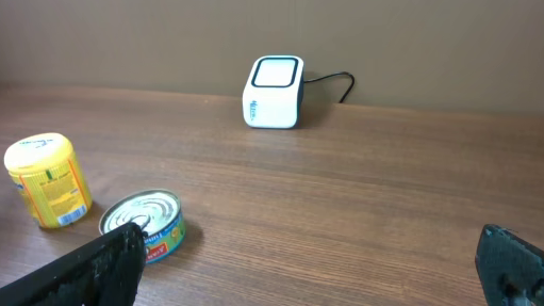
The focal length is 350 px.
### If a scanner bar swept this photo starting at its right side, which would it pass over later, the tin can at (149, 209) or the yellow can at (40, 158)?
the yellow can

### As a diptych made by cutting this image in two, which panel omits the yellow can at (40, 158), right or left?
right

